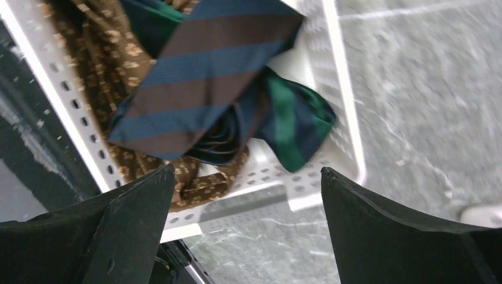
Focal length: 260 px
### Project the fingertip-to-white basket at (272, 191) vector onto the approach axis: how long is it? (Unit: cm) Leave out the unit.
3.2

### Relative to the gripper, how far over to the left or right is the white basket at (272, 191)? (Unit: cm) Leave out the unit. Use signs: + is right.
2.1

